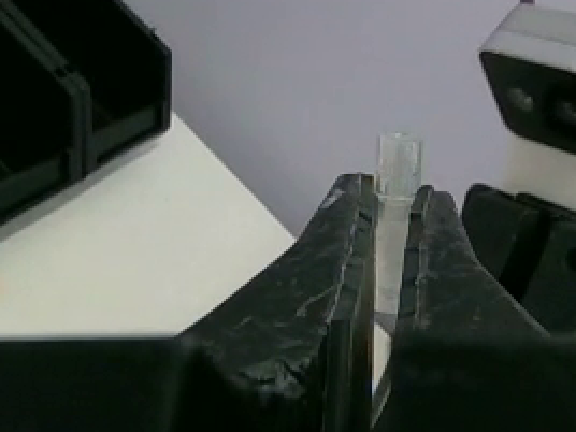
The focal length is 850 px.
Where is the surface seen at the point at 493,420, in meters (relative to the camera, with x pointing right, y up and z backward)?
(0.008, -0.008, -0.032)

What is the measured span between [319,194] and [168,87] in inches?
7.42

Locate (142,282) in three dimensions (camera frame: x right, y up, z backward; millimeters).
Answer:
(-97, -44, -610)

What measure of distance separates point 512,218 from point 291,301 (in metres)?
0.164

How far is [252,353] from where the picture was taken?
0.259 feet

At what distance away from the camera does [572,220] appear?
238 mm

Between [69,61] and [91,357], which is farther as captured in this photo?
[69,61]

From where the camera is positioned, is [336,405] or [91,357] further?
[336,405]

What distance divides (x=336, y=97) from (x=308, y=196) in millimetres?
101

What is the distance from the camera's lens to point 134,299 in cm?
59.6

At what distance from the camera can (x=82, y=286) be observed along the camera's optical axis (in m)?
0.574

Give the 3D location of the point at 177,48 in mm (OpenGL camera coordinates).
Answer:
(-100, 154, -785)

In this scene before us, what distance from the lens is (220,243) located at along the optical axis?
69.4 centimetres

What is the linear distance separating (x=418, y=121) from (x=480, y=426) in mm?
715

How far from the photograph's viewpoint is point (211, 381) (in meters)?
0.043

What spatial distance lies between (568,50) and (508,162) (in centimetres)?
4.8

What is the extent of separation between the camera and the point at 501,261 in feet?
0.794

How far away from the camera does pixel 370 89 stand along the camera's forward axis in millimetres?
737

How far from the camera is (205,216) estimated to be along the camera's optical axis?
2.306 ft

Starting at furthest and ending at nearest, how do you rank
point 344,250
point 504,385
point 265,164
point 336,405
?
point 265,164, point 344,250, point 336,405, point 504,385

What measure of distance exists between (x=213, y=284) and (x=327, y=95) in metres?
0.204

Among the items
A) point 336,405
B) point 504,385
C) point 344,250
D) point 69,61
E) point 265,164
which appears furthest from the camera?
point 265,164

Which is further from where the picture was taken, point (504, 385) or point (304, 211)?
point (304, 211)
